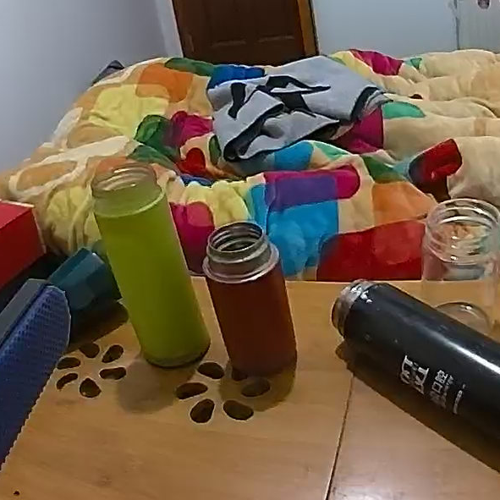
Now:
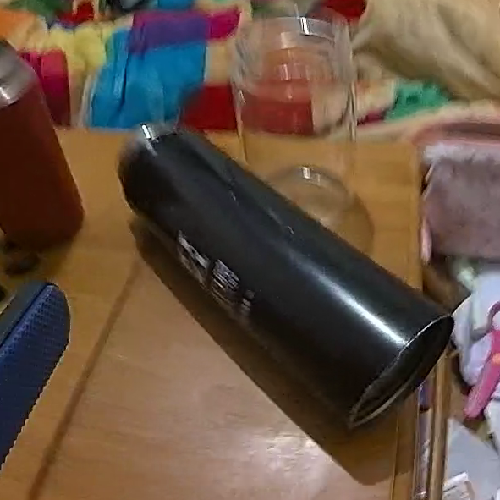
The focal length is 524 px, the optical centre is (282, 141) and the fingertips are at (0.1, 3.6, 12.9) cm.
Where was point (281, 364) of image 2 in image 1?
[479, 427]
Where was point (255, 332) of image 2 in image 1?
[461, 411]
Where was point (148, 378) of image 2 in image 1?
[380, 453]
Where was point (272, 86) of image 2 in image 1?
[454, 253]
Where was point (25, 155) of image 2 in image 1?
[270, 308]
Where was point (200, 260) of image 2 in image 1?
[421, 371]
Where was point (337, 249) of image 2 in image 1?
out of view
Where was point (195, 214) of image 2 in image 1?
[414, 341]
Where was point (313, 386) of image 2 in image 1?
out of view
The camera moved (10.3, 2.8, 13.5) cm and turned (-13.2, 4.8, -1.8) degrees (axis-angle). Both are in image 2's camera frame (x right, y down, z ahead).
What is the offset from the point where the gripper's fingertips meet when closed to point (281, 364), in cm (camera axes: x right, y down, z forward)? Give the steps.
In image 1: (479, 427)
Lens distortion: too large to triangulate
Depth by eye ~ 21.6 cm
Right of the camera ~ 0.0 cm
Down from the camera ~ 9.8 cm
Offset = (right, down, depth) - fingertips = (0.0, 9.8, 21.6) - (0.1, 3.6, 12.9) = (-0.1, 6.2, 8.7) cm
Between the fingers? no
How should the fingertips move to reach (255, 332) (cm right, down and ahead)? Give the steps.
In image 1: (461, 411)
Lens distortion: too large to triangulate
Depth by eye ~ 22.0 cm
Right of the camera ~ -1.2 cm
Down from the camera ~ 8.4 cm
Offset = (right, down, depth) - fingertips = (-1.2, 8.4, 22.0) - (0.1, 3.6, 12.9) = (-1.3, 4.8, 9.1) cm
Between the fingers? no
